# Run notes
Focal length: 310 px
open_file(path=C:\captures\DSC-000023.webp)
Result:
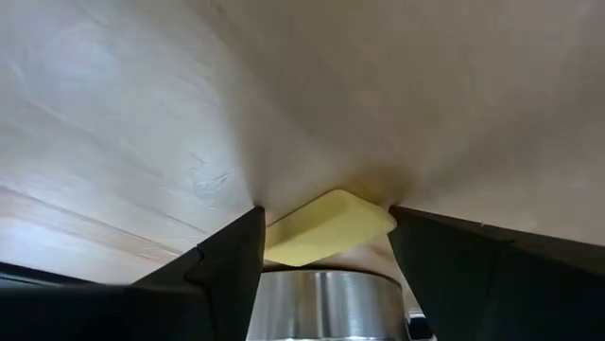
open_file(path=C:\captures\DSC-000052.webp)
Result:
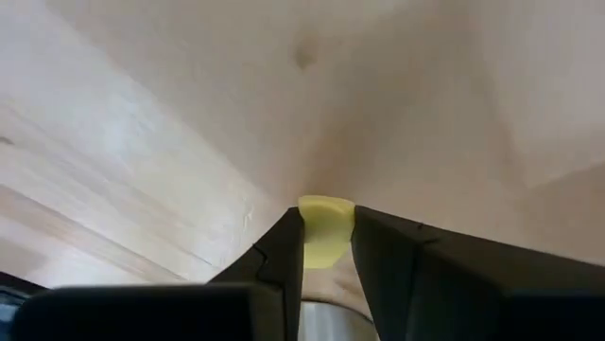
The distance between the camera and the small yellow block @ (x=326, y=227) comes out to 0.105 meters.
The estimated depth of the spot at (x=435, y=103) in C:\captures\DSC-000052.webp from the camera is 0.104 meters.
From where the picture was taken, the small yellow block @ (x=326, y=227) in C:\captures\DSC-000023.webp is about 0.106 meters away.
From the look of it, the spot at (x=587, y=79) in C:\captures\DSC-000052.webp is 0.097 meters from the camera.
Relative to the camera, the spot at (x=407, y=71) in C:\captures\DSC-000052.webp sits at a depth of 0.097 meters.
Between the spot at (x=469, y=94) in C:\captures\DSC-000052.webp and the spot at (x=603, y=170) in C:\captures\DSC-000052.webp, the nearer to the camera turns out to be the spot at (x=469, y=94) in C:\captures\DSC-000052.webp.
